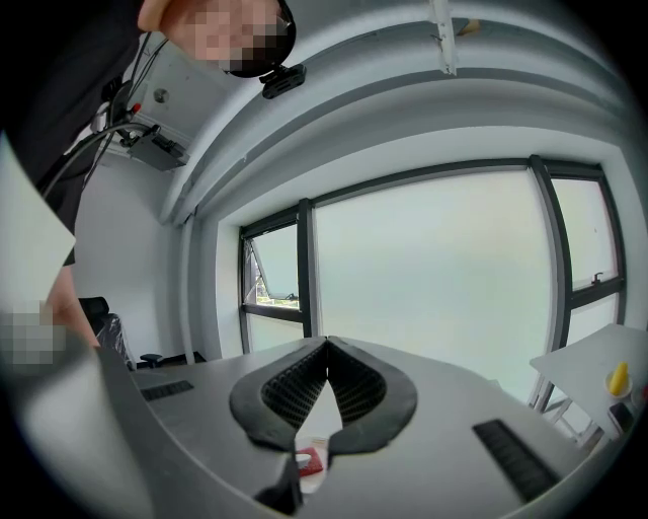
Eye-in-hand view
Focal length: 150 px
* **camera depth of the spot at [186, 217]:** 4.5 feet.
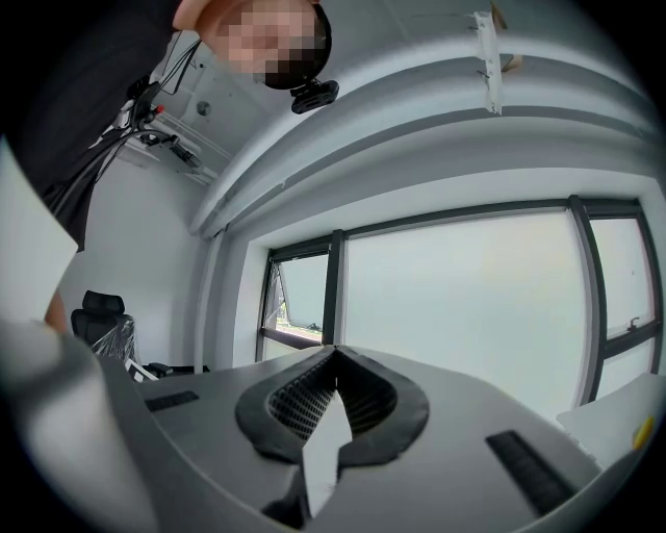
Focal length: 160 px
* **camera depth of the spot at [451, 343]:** 2.2 feet.
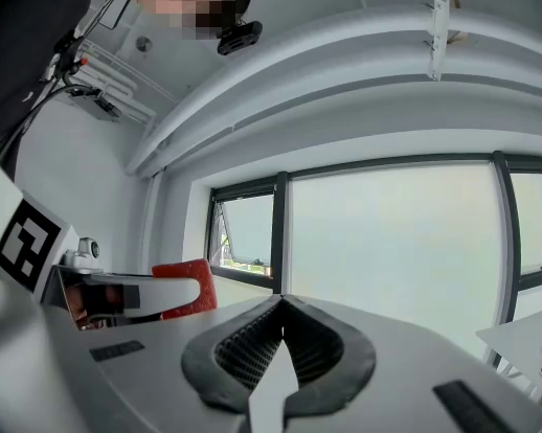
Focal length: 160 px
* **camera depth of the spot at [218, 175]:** 4.3 feet.
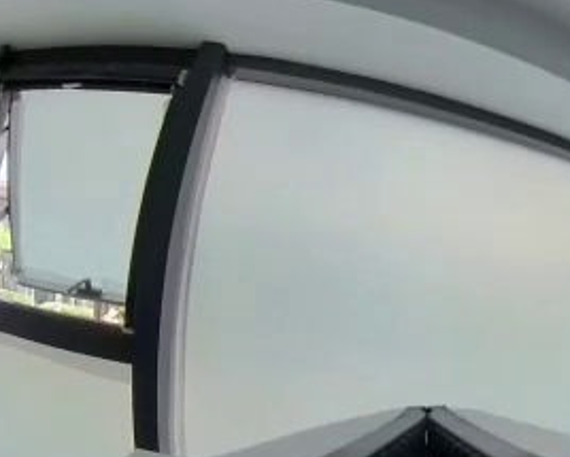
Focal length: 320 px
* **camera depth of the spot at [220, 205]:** 3.2 feet.
